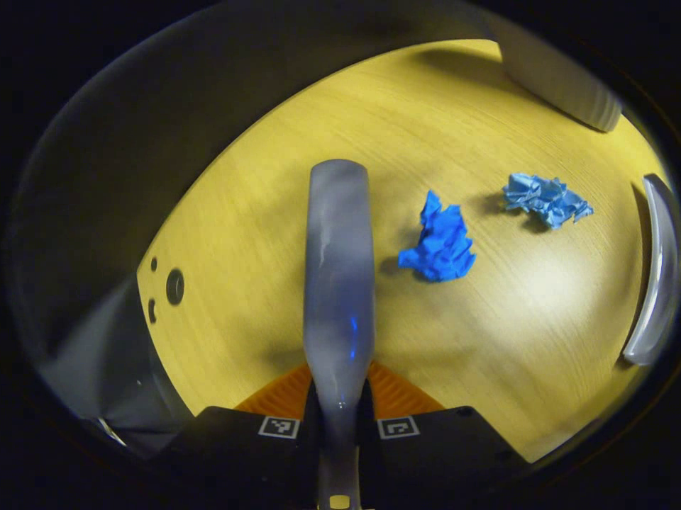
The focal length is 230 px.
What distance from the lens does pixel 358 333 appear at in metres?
0.097

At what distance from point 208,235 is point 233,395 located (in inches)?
8.48

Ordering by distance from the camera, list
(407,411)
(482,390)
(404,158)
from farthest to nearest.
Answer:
(404,158) > (482,390) > (407,411)

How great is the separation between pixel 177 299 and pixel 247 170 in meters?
0.215

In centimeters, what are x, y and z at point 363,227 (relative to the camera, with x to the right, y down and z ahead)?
(1.2, -1.6, 11.4)

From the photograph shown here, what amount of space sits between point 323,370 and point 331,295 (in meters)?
0.041

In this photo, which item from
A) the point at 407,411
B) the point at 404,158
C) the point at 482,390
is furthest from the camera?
the point at 404,158

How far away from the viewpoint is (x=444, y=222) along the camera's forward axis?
4.91 inches

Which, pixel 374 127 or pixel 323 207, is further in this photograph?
pixel 374 127

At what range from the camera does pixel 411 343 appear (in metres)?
0.140

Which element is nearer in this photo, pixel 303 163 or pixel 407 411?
pixel 407 411

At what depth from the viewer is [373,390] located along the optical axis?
9.4 cm

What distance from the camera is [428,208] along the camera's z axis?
0.432ft

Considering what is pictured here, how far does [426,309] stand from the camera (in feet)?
0.467

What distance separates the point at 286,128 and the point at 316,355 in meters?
0.277

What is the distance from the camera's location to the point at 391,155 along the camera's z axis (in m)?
0.174

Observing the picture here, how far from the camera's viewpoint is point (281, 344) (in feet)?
0.573

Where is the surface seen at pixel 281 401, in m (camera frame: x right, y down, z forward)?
(-0.027, 0.076, 0.080)

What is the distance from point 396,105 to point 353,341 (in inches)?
9.73

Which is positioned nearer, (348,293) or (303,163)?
(348,293)

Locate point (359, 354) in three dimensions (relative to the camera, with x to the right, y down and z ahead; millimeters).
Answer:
(9, 52, 95)

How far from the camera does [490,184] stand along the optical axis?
0.139 metres

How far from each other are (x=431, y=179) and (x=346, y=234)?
0.323 ft
